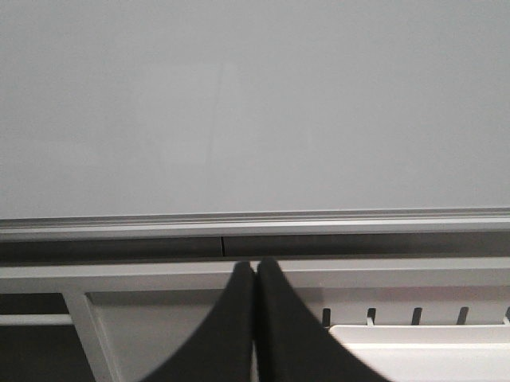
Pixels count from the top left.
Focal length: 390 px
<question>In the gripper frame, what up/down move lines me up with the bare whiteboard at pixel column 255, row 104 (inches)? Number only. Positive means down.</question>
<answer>-1.1</answer>
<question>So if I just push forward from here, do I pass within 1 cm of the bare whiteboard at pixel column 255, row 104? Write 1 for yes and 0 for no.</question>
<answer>0</answer>
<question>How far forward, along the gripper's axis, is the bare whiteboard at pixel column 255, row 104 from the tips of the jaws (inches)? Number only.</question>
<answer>6.7</answer>
